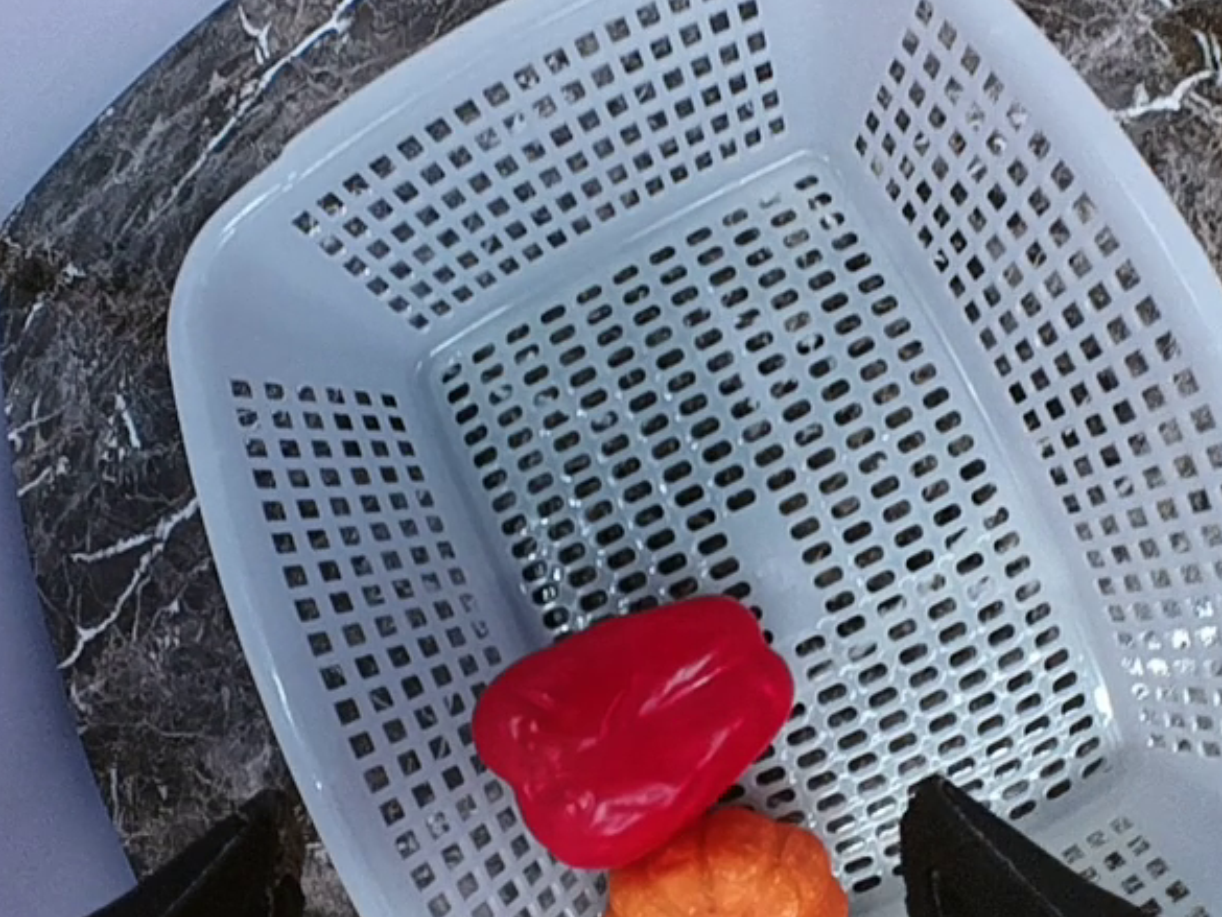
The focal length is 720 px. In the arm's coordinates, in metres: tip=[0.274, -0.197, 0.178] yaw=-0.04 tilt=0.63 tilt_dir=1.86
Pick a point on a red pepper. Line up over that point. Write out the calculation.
Red pepper: pixel (621, 727)
Going straight down, the gripper lands at: (685, 711)
Error right in the image ≈ -0.016 m
Error up in the image ≈ -0.004 m
Image right, in the arm's axes = (cos(yaw), sin(yaw)) = (cos(-0.04), sin(-0.04)) = (0.999, -0.040)
Image up, in the arm's axes = (-sin(yaw), cos(yaw)) = (0.040, 0.999)
Move = error right × image right + error up × image up = -0.016 × (0.999, -0.040) + (-0.004) × (0.040, 0.999) = (-0.016, -0.003) m
Goal = tip + move = (0.274, -0.197) + (-0.016, -0.003) = (0.258, -0.200) m
Length of the move = √((-0.016)² + (-0.003)²) = 0.016 m
Already lined up (within 0.02 m)? 0.016 < 0.02, so yes
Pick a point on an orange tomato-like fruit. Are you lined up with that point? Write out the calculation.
Orange tomato-like fruit: pixel (746, 880)
Going straight down, the gripper lands at: (685, 711)
Error right in the image ≈ 0.018 m
Error up in the image ≈ -0.054 m
Image right, in the arm's axes = (cos(yaw), sin(yaw)) = (cos(-0.04), sin(-0.04)) = (0.999, -0.040)
Image up, in the arm's axes = (-sin(yaw), cos(yaw)) = (0.040, 0.999)
Move = error right × image right + error up × image up = 0.018 × (0.999, -0.040) + (-0.054) × (0.040, 0.999) = (0.016, -0.055) m
Goal = tip + move = (0.274, -0.197) + (0.016, -0.055) = (0.290, -0.252) m
Length of the move = √(0.016² + (-0.055)²) = 0.057 m
Lined up (within 0.02 m)? 0.057 ≥ 0.02, so no
